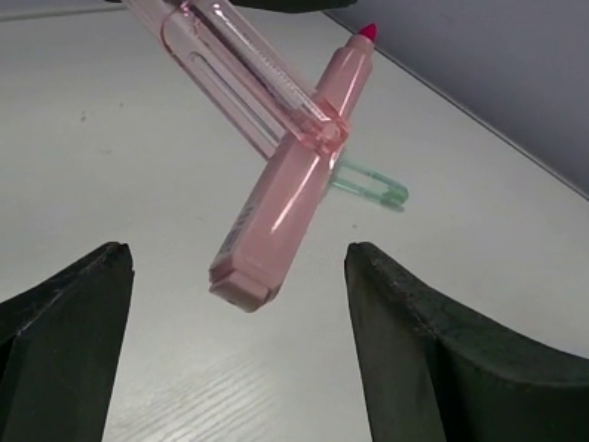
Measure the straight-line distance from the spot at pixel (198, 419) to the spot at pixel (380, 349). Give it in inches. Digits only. 10.5
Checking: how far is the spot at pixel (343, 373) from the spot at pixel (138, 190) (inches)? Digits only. 8.5
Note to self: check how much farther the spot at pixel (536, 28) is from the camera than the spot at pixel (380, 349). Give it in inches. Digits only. 23.8
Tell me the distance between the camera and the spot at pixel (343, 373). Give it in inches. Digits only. 15.9
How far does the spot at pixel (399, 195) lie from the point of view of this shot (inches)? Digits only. 22.1
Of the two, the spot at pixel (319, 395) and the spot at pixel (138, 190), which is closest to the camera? spot at pixel (319, 395)
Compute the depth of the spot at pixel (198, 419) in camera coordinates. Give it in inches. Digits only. 13.7
